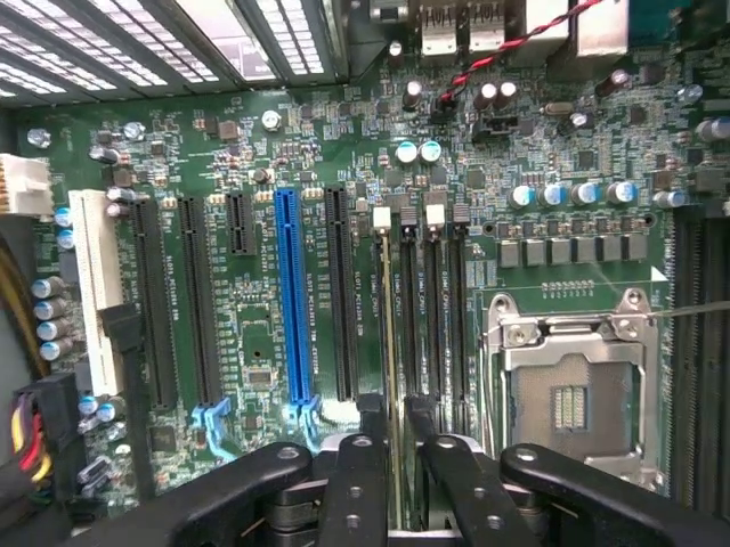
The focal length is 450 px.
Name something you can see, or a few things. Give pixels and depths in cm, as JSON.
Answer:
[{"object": "ram", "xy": [390, 342], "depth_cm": 19.0}, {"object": "main board", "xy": [261, 376], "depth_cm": 20.0}]

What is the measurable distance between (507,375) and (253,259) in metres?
0.120

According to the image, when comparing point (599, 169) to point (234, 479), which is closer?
point (234, 479)

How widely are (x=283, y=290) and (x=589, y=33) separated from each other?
146mm

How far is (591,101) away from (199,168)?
166 mm

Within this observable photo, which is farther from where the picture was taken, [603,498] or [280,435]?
[280,435]

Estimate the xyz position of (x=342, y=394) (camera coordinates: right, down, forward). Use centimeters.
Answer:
(-0.9, 5.0, 19.2)

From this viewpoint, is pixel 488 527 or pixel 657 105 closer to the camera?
pixel 488 527

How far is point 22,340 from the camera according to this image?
7.63 inches

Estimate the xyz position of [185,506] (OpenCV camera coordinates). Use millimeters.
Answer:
(-32, 41, 79)

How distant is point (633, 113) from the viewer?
182mm

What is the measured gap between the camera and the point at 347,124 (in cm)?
18.7

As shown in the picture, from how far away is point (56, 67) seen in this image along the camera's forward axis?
0.495 feet

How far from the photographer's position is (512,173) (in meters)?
0.187

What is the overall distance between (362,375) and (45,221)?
0.501 feet

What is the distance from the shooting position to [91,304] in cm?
18.4

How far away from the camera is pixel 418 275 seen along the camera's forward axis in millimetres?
191

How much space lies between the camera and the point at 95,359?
7.33 inches
